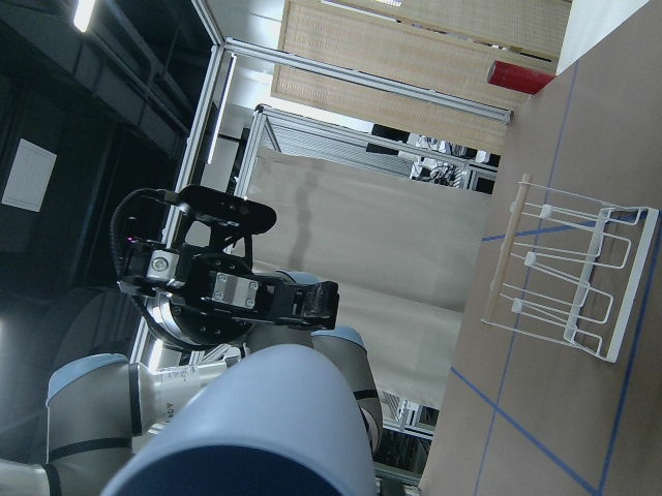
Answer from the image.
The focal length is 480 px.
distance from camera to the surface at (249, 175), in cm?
208.4 cm.
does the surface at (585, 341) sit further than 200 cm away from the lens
No.
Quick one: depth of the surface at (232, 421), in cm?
12.0 cm.
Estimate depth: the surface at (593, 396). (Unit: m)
0.710 m.
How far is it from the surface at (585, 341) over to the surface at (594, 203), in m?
0.253 m.
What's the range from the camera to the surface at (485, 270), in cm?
134.3 cm.
